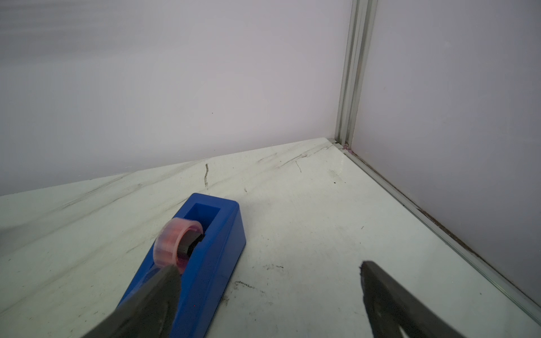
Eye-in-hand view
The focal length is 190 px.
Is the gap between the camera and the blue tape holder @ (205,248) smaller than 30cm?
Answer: yes
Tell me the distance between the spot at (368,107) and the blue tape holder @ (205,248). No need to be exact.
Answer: 40cm
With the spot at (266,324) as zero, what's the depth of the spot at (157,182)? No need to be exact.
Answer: 18cm
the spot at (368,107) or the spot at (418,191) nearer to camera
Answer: the spot at (418,191)
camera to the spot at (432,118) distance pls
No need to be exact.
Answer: 28cm
